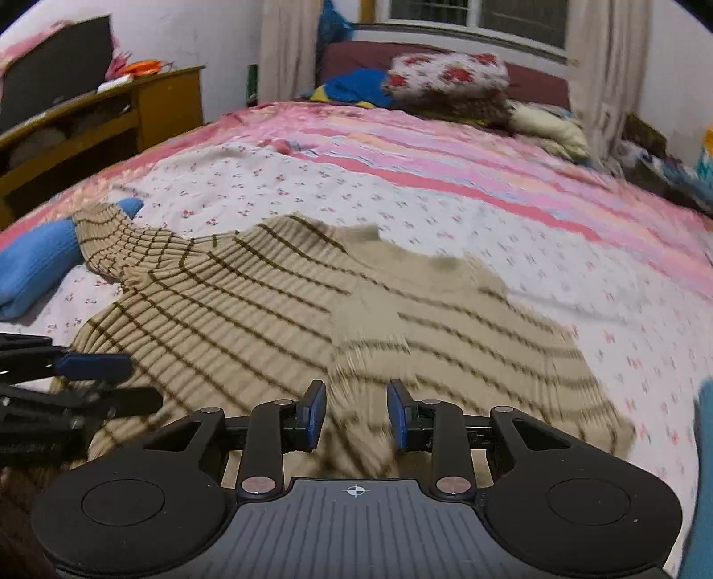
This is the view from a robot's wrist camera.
At which pixel can you see a folded sleeve, and how far away, in metres?
Answer:
(133, 236), 0.307 meters
Give the pixel coordinates of the wooden cabinet.
Answer:
(134, 112)
